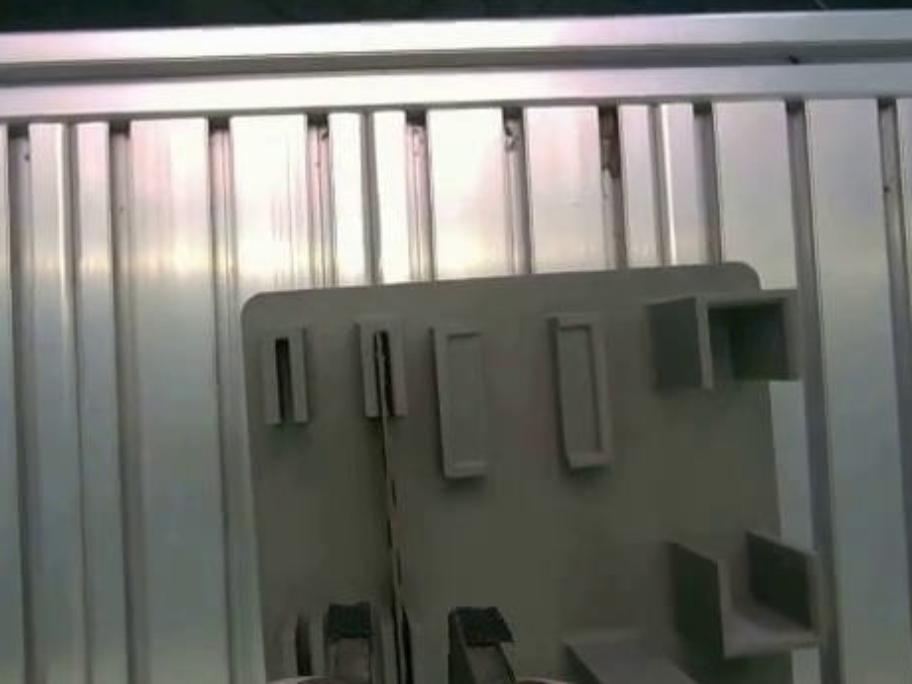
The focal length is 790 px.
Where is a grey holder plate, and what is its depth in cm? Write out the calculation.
Position in the image: (579, 435)
Edges: (260, 549), (776, 509)
Span in the image = √((776 - 260)² + (549 - 509)²) = 518 px
Real span ≈ 20.4 cm
Distance from the camera = focal length · real span / span in the image = 790 · 20.4 / 518 = 31.1 cm
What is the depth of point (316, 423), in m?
0.303
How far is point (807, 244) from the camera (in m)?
0.323
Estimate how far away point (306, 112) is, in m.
0.317
